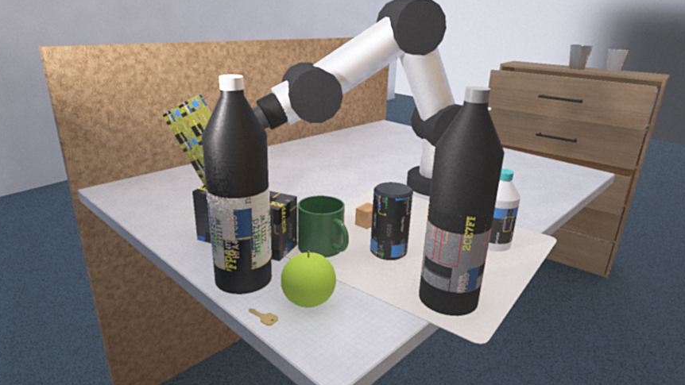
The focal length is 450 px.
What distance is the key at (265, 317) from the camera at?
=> approx. 61.4 centimetres
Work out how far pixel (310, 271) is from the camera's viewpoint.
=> approx. 60.9 centimetres
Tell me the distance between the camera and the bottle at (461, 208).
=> approx. 57.2 centimetres
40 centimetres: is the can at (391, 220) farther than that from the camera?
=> yes
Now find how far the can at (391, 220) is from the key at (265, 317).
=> approx. 25.4 centimetres
